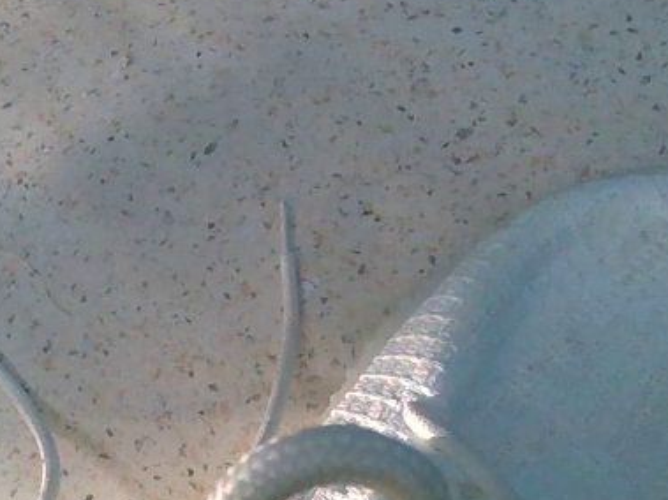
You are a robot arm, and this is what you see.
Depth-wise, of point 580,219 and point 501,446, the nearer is point 501,446.
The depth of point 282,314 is 216 mm.
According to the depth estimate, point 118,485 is 206 mm from the camera.
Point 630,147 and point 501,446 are 103 mm apart.
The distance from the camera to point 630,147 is 216 mm.
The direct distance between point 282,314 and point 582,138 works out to 105 mm.
